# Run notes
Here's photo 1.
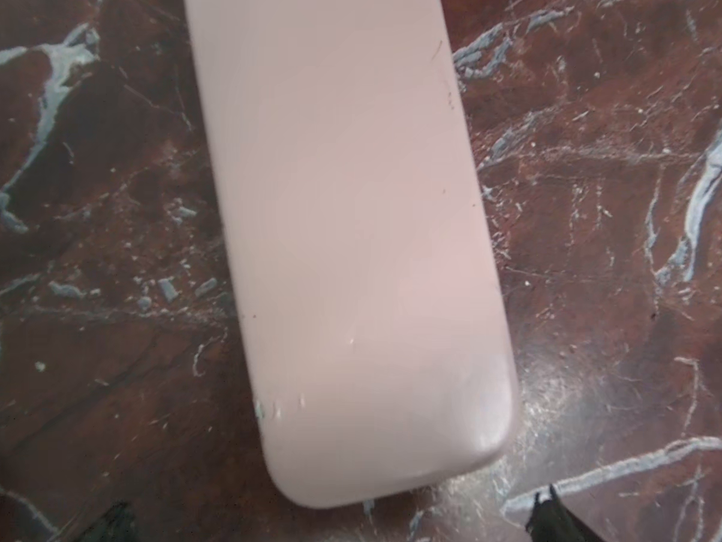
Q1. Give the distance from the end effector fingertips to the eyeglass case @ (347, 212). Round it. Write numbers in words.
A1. Seven centimetres.

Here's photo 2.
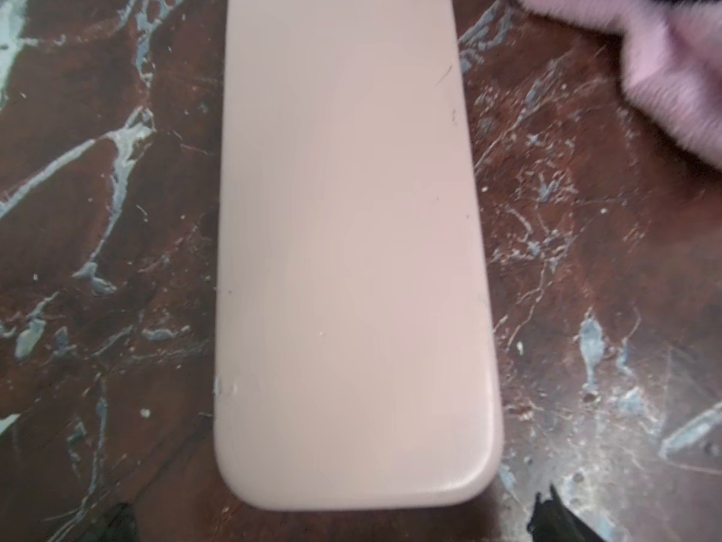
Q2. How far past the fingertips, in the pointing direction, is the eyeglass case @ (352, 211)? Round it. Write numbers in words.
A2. Four centimetres.

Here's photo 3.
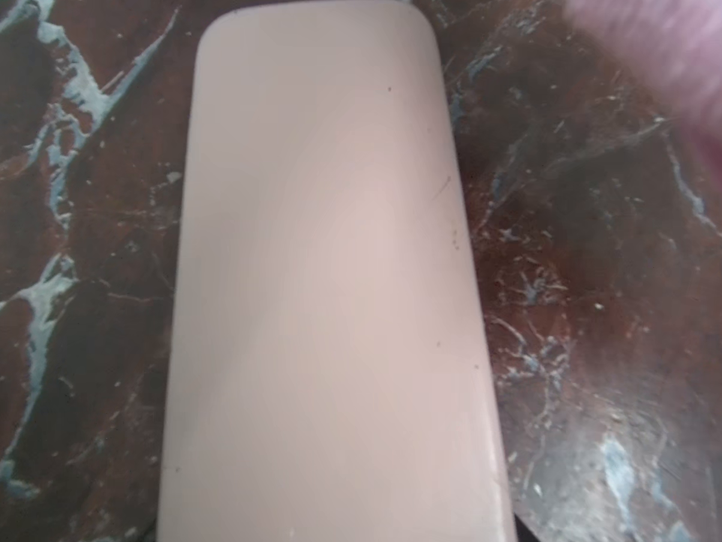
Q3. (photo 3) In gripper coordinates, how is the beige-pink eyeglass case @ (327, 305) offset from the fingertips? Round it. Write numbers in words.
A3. Left: zero centimetres, up: five centimetres and forward: one centimetre.

